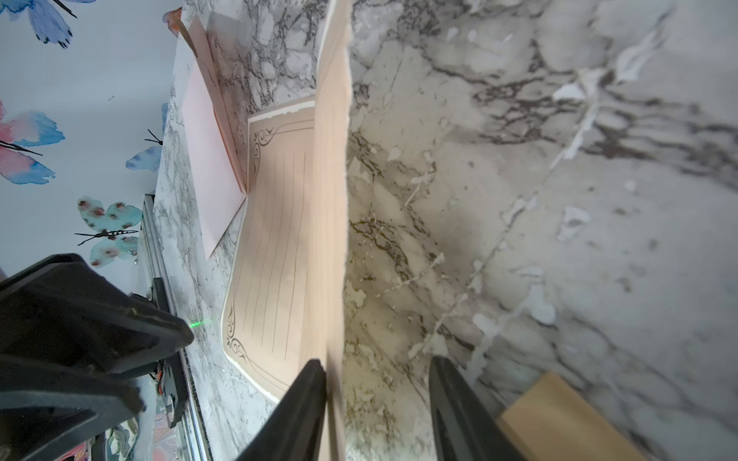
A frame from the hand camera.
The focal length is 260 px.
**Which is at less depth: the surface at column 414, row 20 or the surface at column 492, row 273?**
The surface at column 492, row 273

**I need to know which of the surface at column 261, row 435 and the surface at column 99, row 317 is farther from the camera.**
The surface at column 99, row 317

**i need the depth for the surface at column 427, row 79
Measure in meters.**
0.105 m

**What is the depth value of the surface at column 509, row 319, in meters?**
0.084 m

